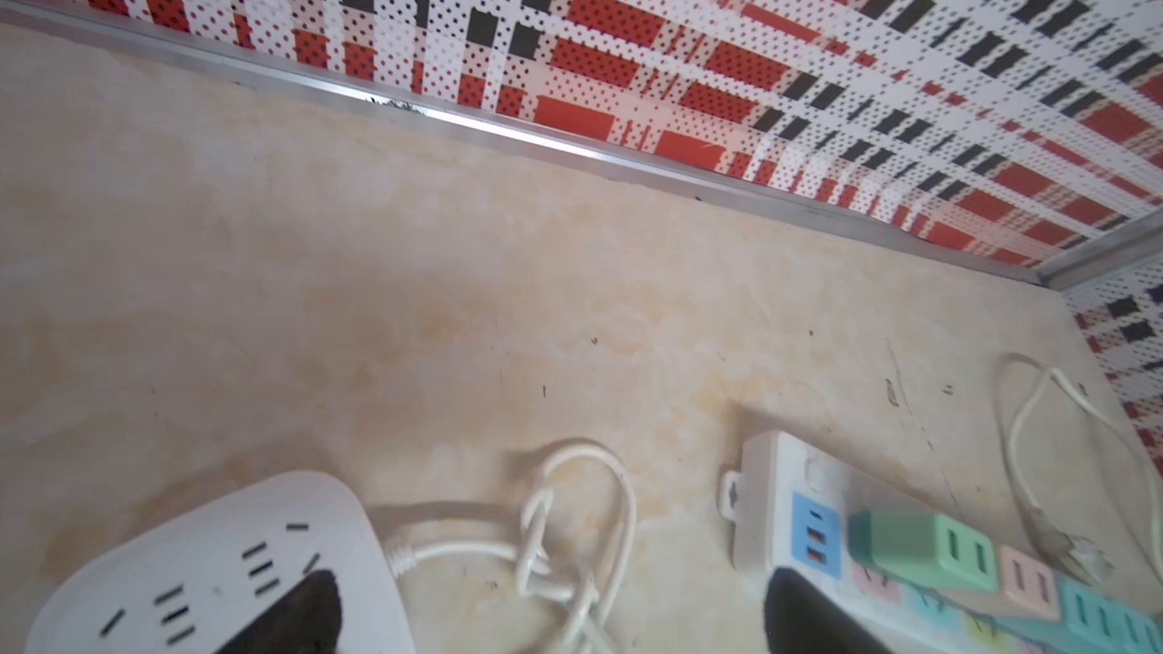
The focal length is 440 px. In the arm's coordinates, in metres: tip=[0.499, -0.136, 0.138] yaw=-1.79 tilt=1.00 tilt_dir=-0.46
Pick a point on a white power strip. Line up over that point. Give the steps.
White power strip: at (794, 490)
Going straight down, the gripper lands at: (458, 594)
Error right in the picture ≈ 0.177 m
Error up in the picture ≈ 0.048 m
Picture right, in the arm's axes = (cos(yaw), sin(yaw)) = (cos(-1.79), sin(-1.79)) = (-0.217, -0.976)
Picture up, in the arm's axes = (-sin(yaw), cos(yaw)) = (0.976, -0.217)
Move = error right * picture right + error up * picture up = 0.177 * (-0.217, -0.976) + 0.048 * (0.976, -0.217) = (0.008, -0.183) m
Goal = tip + move = (0.499, -0.136) + (0.008, -0.183) = (0.507, -0.319) m
Distance to move = sqrt(0.008^2 + (-0.183)^2) = 0.183 m
Already lined up (within 0.02 m)? 0.183 >= 0.02, so no
